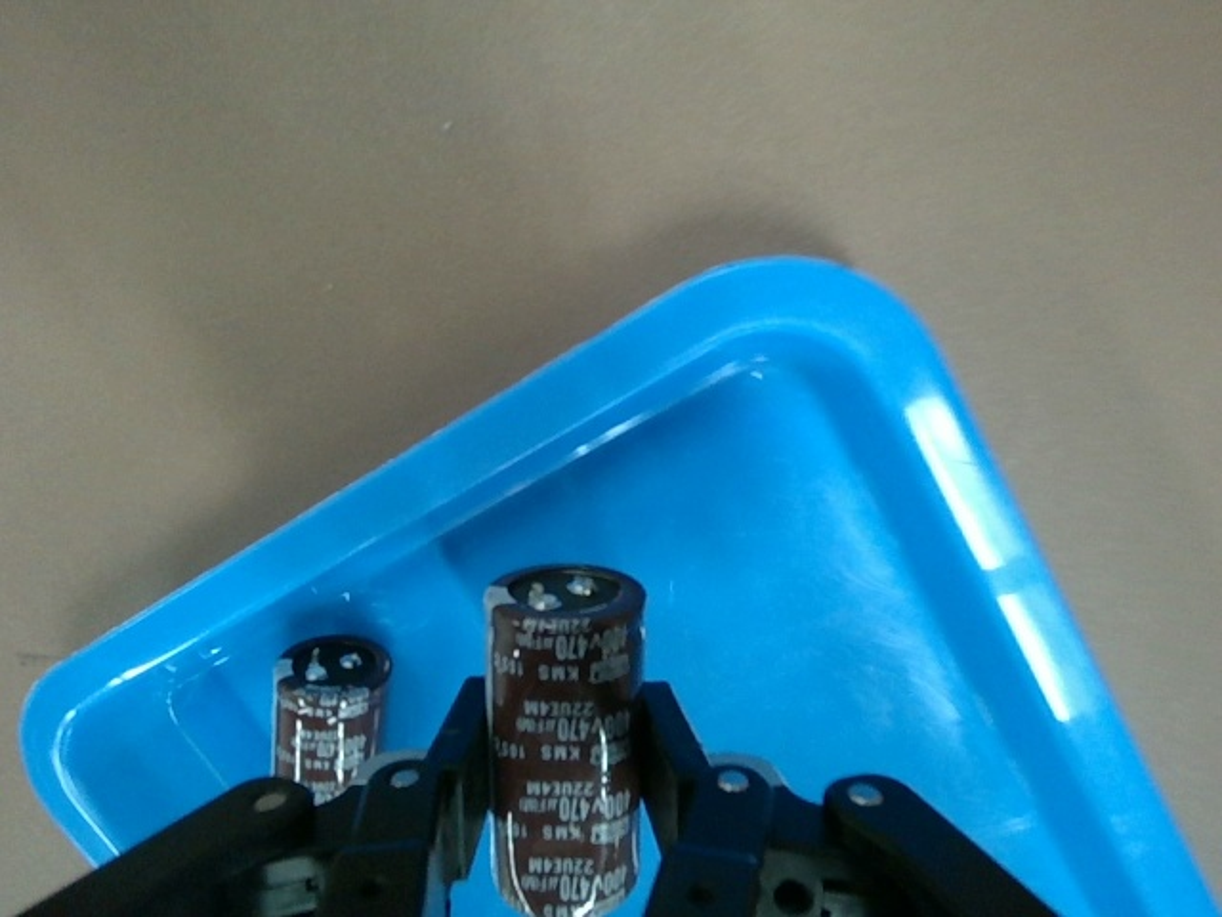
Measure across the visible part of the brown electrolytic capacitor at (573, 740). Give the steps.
Actual size ≈ 2.6 cm
Endpoints: (490, 739), (633, 742)
Apparent size = √((633 − 490)² + (742 − 739)²) = 143 px
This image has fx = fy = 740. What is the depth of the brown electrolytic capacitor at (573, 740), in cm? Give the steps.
Depth = focal length × actual size / apparent size = 740 × 2.6 / 143 = 13.5 cm
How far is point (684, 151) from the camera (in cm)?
16.8
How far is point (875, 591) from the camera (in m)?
0.190
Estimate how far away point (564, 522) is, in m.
0.195
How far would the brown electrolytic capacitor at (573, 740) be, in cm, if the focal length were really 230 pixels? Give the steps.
Depth = focal length × actual size / apparent size = 230 × 2.6 / 143 = 4.2 cm
